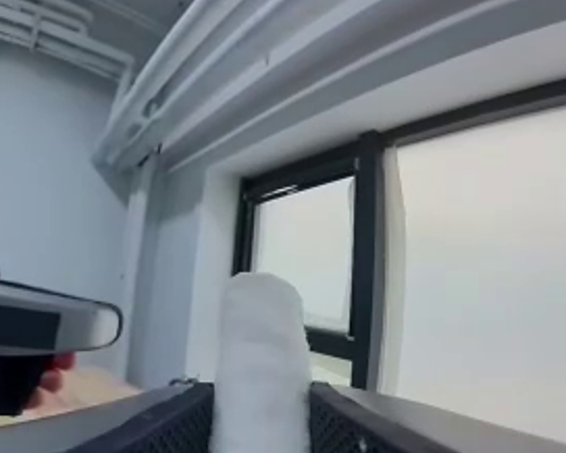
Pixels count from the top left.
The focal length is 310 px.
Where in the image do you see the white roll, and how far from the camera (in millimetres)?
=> (263, 393), 99 millimeters
